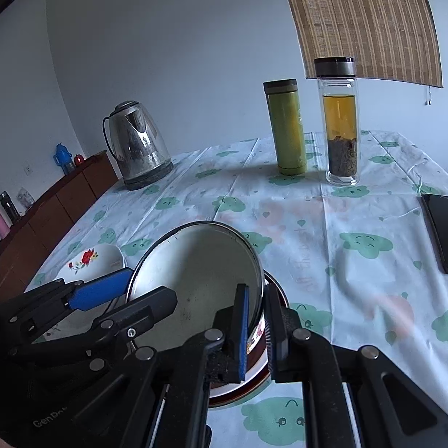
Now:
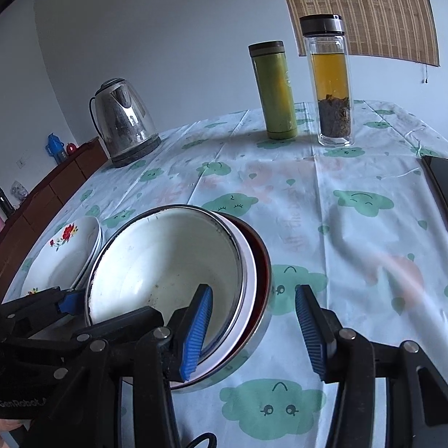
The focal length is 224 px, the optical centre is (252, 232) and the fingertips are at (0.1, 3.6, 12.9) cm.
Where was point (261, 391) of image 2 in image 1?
[276, 406]
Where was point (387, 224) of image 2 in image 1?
[385, 266]
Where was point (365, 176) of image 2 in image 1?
[369, 217]
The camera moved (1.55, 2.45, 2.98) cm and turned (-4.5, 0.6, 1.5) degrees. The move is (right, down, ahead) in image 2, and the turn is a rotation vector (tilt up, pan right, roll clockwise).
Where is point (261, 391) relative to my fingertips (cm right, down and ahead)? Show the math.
In image 1: (276, 406)
Lens distortion: too large to triangulate
Estimated depth: about 12.0 cm
Right of the camera: about 0.6 cm
Down from the camera: about 10.4 cm
Offset = (right, down, depth) - fingertips = (0.6, 10.4, 12.0) - (0.1, 3.6, 12.9) = (0.5, 6.8, -0.9) cm
Between the fingers? no
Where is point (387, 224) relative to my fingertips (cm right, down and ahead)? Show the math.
In image 1: (385, 266)
Lens distortion: too large to triangulate
Estimated depth: about 19.4 cm
Right of the camera: about 13.4 cm
Down from the camera: about -0.8 cm
Offset = (right, down, depth) - fingertips = (13.4, -0.8, 19.4) - (0.1, 3.6, 12.9) = (13.3, -4.4, 6.5) cm
Between the fingers? no
